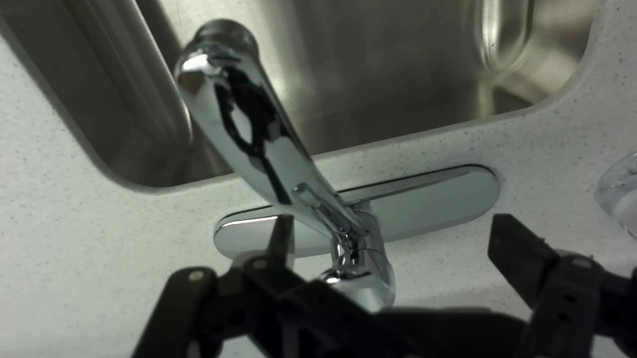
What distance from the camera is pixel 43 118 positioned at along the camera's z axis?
26.4 cm

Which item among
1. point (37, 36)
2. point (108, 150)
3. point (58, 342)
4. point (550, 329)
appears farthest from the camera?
point (58, 342)

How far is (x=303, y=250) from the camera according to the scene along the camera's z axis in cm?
34.2

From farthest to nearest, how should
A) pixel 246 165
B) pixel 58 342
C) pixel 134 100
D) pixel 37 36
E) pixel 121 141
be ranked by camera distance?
pixel 58 342 > pixel 134 100 > pixel 121 141 > pixel 37 36 > pixel 246 165

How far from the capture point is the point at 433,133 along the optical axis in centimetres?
29.2

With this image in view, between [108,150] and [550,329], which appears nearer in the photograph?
[550,329]

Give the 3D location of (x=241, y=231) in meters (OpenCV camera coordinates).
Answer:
(-0.070, 0.046, 0.328)

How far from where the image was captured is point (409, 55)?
39.6 centimetres

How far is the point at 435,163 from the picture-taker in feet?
1.003

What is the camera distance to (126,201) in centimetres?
31.3

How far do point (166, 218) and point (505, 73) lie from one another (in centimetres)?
35.3

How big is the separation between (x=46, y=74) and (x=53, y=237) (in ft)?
0.508

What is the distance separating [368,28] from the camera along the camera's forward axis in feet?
1.261

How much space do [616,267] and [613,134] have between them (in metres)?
0.183

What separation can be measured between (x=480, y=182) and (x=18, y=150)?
369 millimetres

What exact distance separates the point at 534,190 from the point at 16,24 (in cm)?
42.0

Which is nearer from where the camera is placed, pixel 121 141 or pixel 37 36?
pixel 37 36

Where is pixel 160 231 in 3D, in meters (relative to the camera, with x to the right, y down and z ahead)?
(-0.146, 0.047, 0.334)

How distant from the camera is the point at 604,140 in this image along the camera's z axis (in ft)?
0.990

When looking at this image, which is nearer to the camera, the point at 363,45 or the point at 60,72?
the point at 60,72

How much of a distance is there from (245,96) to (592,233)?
40.3 cm

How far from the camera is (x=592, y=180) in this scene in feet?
1.070

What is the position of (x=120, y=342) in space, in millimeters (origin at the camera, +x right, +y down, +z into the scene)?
(-235, 193, 433)
